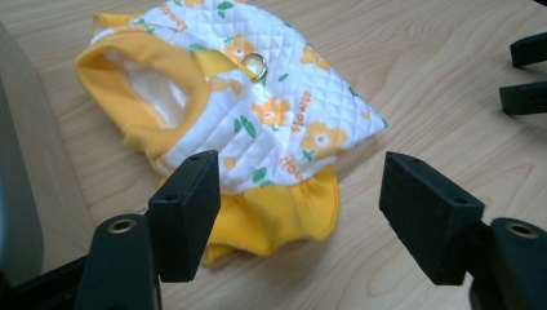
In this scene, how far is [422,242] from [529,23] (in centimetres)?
35.8

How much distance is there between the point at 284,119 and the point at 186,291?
11.6 centimetres

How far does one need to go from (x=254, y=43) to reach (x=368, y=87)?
9.9 cm

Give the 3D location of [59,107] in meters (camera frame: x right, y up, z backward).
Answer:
(-0.159, 0.035, -0.207)

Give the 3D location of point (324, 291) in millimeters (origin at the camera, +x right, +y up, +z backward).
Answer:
(26, -71, -146)

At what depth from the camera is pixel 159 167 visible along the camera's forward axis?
149 millimetres

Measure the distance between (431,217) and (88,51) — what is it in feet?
0.690

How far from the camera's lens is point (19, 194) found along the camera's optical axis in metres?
0.081

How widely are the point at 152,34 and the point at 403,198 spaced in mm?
184

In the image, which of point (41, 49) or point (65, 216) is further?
point (41, 49)

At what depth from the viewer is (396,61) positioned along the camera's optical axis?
0.252 metres

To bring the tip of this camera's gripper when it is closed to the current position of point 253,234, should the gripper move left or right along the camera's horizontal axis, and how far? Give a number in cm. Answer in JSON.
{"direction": "left", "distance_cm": 2.0}

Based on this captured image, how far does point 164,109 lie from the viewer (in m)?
0.183

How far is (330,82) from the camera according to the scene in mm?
191

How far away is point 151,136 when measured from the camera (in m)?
0.152

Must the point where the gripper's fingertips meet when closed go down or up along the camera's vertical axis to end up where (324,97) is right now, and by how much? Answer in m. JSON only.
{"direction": "up", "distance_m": 0.045}

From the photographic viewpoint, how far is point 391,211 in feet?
0.293

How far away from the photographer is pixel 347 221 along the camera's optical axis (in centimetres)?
16.7

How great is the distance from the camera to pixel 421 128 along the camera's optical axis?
20.9cm

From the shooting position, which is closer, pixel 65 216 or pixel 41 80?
pixel 65 216

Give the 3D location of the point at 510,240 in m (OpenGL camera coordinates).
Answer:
(0.049, -0.018, -0.057)

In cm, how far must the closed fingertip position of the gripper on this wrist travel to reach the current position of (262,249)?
4.6

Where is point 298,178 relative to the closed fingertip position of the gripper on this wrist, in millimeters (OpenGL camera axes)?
(5, -6, -49)

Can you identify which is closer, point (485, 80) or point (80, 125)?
point (80, 125)

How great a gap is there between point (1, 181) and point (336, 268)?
0.143 metres

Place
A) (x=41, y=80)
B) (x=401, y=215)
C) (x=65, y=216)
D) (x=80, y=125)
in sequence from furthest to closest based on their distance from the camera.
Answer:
1. (x=41, y=80)
2. (x=80, y=125)
3. (x=65, y=216)
4. (x=401, y=215)

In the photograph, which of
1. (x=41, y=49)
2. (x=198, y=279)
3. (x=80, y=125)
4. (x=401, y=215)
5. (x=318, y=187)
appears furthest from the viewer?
(x=41, y=49)
